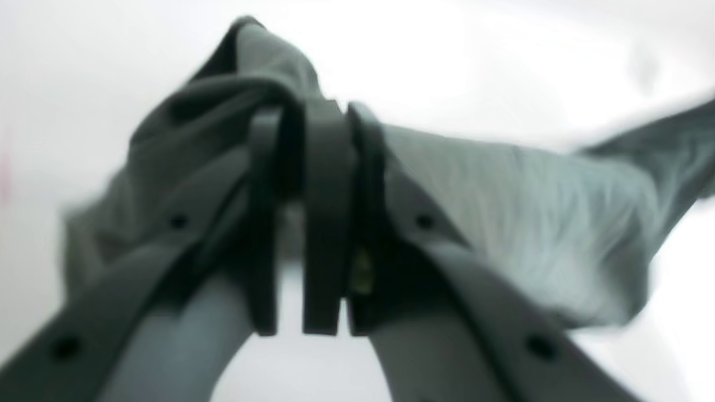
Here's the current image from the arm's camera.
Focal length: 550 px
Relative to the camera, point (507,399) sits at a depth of 6.2 centimeters.
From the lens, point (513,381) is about 6.2 centimeters away.
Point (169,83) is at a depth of 52.5 centimeters.
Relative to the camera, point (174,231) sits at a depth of 8.2 centimeters.
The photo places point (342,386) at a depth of 46.3 centimeters.
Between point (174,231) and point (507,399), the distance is 5.1 centimeters.
